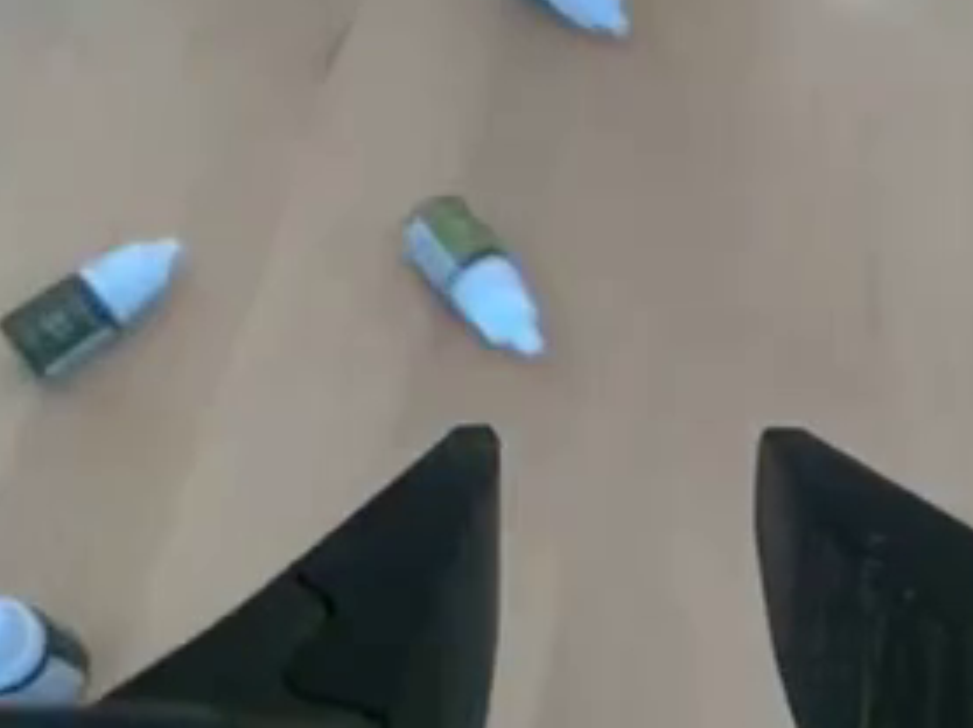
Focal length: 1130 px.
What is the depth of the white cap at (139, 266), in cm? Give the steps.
True size ≈ 2.4 cm
Edge pixels: (100, 300), (172, 239)
Size in the image = √((172 − 100)² + (300 − 239)²) = 94 px
Depth = focal length × true size / size in the image = 1130 × 2.4 / 94 = 28.9 cm
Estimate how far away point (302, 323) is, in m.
0.29
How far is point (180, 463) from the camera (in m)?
0.28
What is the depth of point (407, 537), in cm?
8.1
